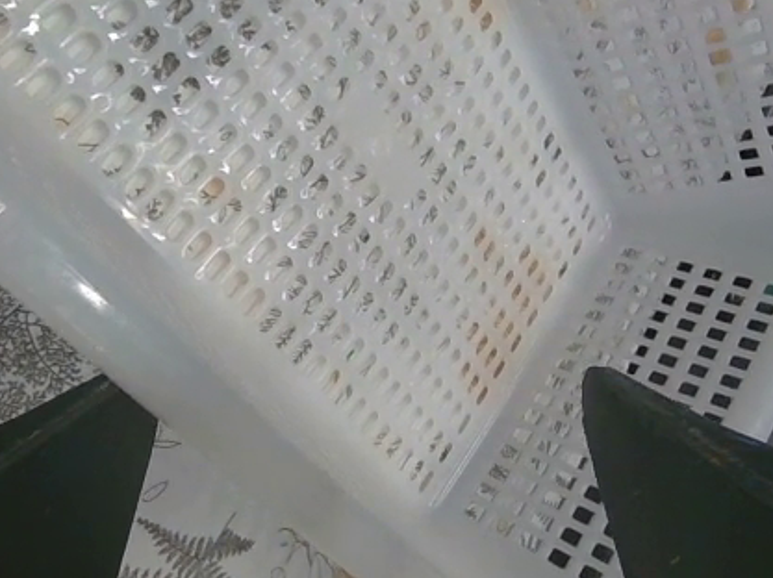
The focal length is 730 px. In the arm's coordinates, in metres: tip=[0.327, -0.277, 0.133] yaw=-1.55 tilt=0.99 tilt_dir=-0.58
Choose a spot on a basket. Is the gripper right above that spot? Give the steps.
Basket: pixel (358, 141)
Spot straight below the gripper: (145, 317)
Offset right in the image ≈ 0.085 m
Offset up in the image ≈ 0.060 m
Image right, in the arm's axes = (cos(yaw), sin(yaw)) = (cos(-1.55), sin(-1.55)) = (0.021, -1.000)
Image up, in the arm's axes = (-sin(yaw), cos(yaw)) = (1.000, 0.021)
Move = offset right × image right + offset up × image up = 0.085 × (0.021, -1.000) + 0.060 × (1.000, 0.021) = (0.062, -0.084) m
New position = tip + move = (0.327, -0.277) + (0.062, -0.084) = (0.389, -0.361) m
Length of the move = √(0.062² + (-0.084)²) = 0.104 m
Lined up (within 0.02 m)? 0.104 ≥ 0.02, so no
